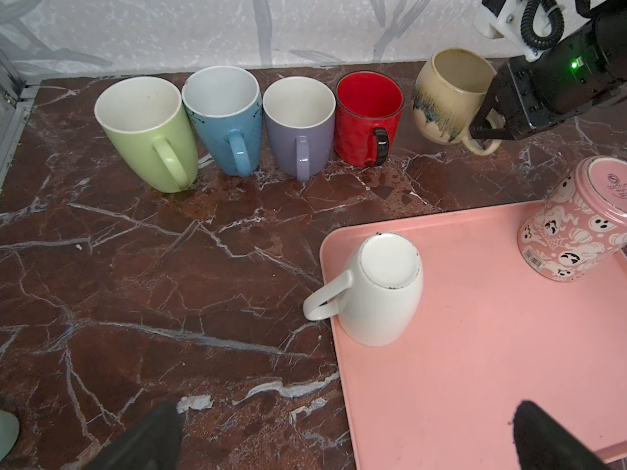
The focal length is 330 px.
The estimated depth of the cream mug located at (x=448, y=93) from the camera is 36.5cm.
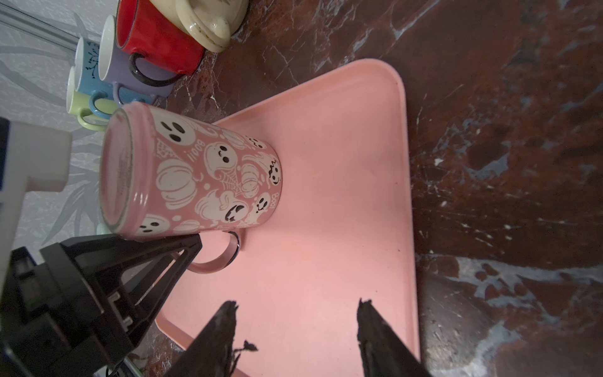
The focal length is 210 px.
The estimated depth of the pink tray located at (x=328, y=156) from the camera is 17.6cm.
